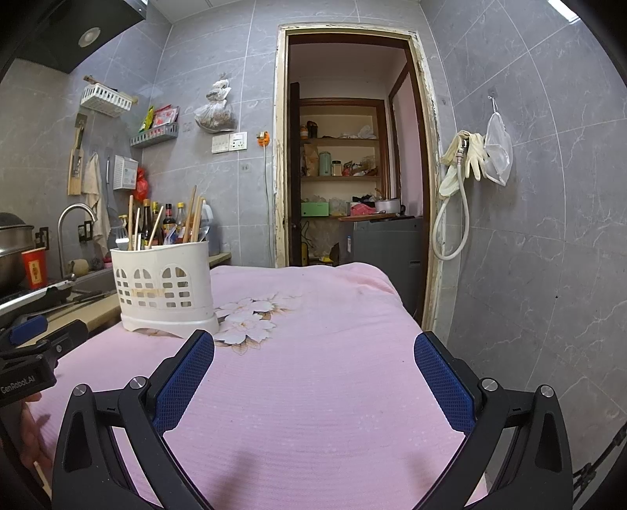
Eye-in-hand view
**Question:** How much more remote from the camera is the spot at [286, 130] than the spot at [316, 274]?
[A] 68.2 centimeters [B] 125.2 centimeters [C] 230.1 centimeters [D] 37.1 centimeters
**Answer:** D

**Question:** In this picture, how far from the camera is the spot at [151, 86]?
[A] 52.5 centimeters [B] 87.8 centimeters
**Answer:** B

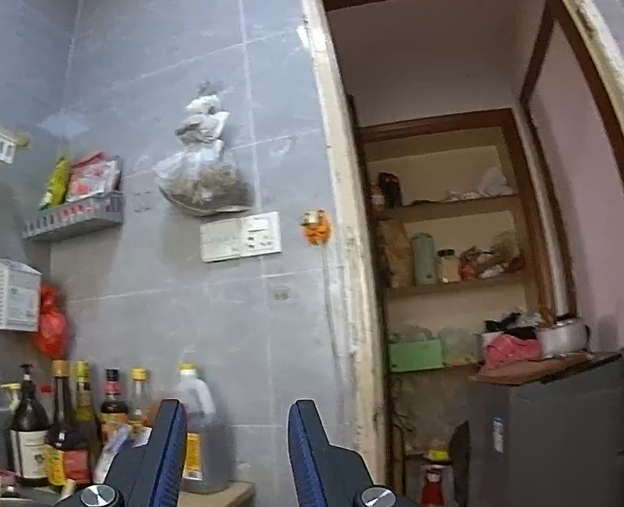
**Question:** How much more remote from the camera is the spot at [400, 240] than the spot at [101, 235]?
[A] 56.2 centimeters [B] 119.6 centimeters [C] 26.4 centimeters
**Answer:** B

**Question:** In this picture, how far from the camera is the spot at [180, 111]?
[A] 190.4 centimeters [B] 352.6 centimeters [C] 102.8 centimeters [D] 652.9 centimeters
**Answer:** C

